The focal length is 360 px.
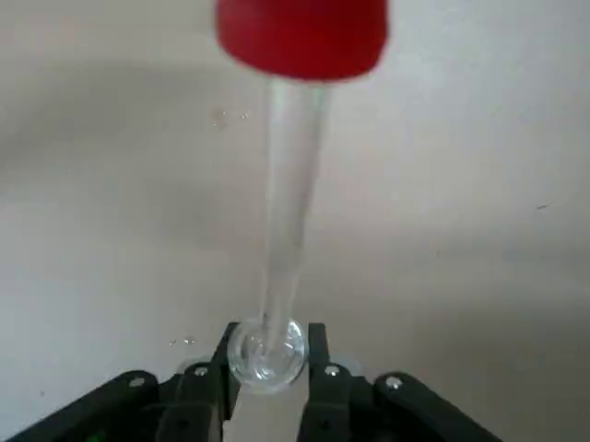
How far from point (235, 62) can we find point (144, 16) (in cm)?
10.1

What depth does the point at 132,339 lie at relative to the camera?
11.36 inches

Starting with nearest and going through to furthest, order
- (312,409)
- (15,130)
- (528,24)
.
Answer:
(312,409), (15,130), (528,24)

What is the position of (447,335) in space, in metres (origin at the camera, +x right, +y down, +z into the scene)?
(0.124, 0.090, 0.292)

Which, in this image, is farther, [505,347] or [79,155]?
[79,155]

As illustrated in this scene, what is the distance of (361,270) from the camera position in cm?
30.0

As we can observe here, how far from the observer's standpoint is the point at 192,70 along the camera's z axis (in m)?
0.329

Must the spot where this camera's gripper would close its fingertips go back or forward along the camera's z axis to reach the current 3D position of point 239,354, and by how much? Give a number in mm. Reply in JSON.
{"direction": "back", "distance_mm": 23}

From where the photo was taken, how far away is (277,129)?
0.320 meters

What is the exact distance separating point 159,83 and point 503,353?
14.96 inches

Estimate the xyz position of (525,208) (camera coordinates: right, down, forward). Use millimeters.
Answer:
(200, -15, 311)

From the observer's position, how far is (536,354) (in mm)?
291

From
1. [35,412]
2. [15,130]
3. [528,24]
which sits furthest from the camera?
[528,24]

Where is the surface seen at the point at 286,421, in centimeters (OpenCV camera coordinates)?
(-0.8, 15.3, 27.9)

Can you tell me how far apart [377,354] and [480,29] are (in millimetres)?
319

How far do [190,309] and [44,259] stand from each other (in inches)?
5.17

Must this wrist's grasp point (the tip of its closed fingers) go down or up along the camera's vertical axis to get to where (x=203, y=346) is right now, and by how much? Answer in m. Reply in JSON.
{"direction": "down", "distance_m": 0.047}

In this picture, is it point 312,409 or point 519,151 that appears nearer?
point 312,409

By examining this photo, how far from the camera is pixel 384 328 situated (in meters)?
0.292

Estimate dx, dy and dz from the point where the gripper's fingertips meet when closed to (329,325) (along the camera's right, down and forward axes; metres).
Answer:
(0.035, 0.031, 0.136)

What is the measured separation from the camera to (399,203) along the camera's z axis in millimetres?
310

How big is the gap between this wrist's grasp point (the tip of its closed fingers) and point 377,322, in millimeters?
159

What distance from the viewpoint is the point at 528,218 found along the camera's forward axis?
0.310 metres

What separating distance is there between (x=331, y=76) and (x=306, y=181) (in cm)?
8.8

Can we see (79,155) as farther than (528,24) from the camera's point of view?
No

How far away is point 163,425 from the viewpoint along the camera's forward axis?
0.078 meters

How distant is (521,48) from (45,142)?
448 millimetres
